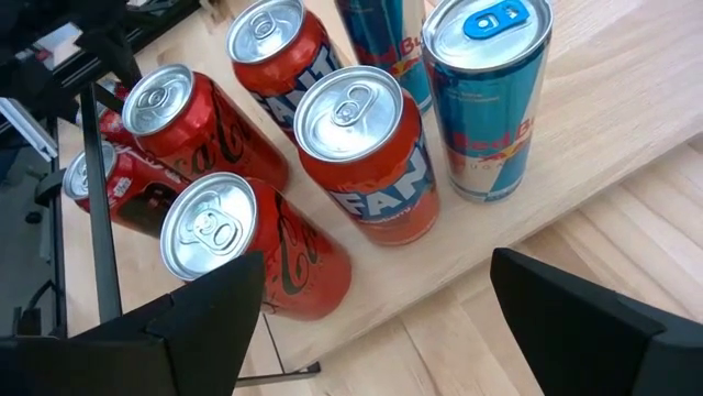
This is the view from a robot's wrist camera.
(1) Would tapping the red can seen at [233, 218] from the left move it closer to the middle of the image?
[A] yes
[B] no
Solution: [A]
(2) Which side of the orange can seen at [359, 135] is the red can seen at [233, 218] on, left or right?
[A] right
[B] left
Solution: [B]
(3) If the robot clears objects from left to right in the image, which does it pick first, the orange can seen at [359, 135] or the silver-blue can seen at [487, 36]?
[A] the silver-blue can
[B] the orange can
Solution: [B]
